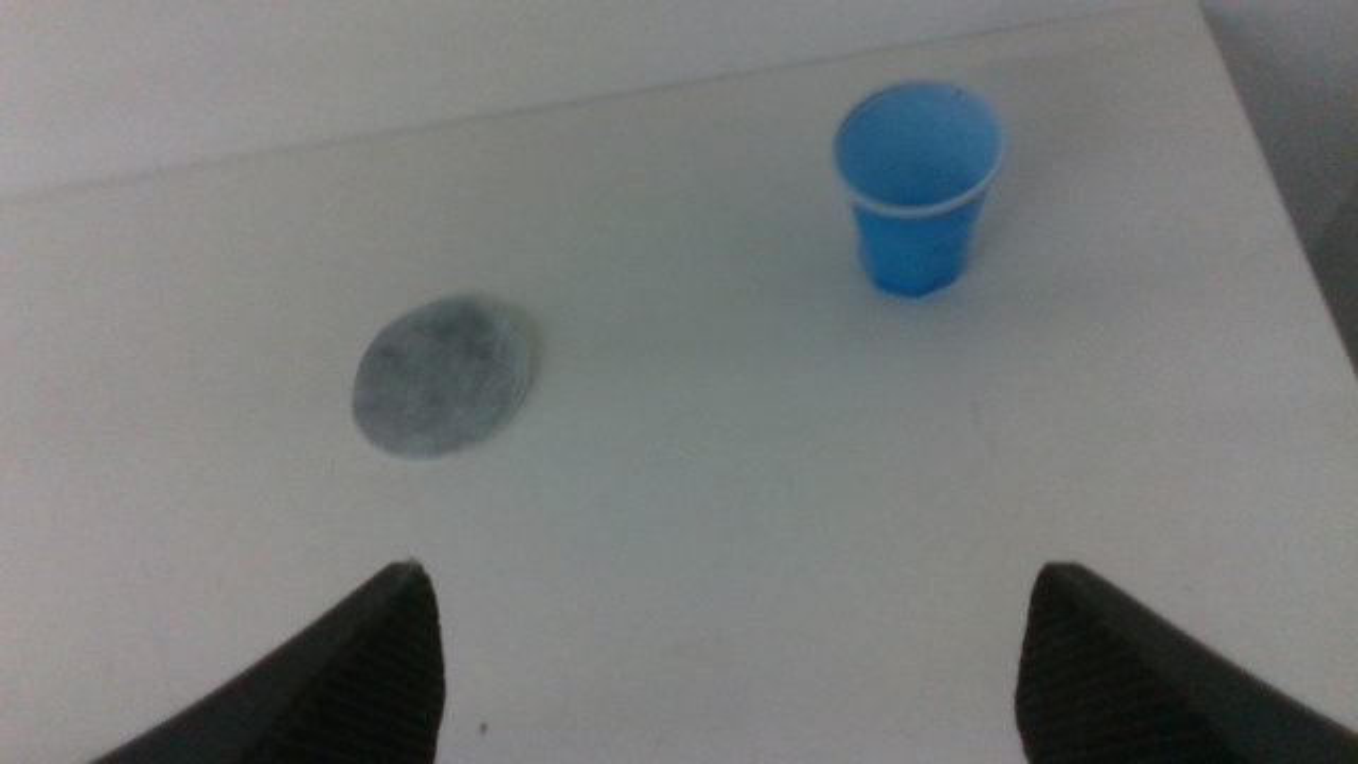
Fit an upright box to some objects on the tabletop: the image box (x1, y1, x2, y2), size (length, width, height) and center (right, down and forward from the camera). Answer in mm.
- blue plastic cup: [834, 81, 1006, 297], [70, 66, 79], [105, -76, 432] mm

